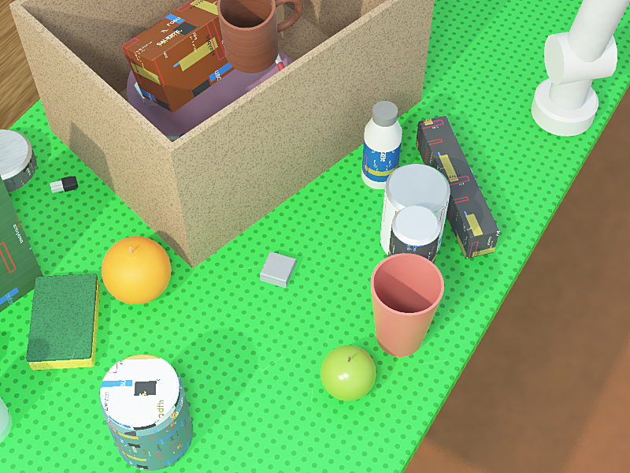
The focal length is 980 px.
Please report the distance between the lens and the box at pixel [179, 55]. -> 44.8 in.
Estimate the camera's range to point [517, 8]. -> 56.6 in.
What depth would a depth sensor at the camera report for the jar at pixel [146, 411]? -> 37.2 in.
Do you think point [10, 23] or point [291, 35] is closer to the camera? -> Point [291, 35].
From the camera's point of view, how much farther is point [458, 445] than point [452, 229]? -> 25.4 in.
Between the cup at pixel [405, 294] and the box at pixel [179, 55], what's the distance? -> 15.0 in.
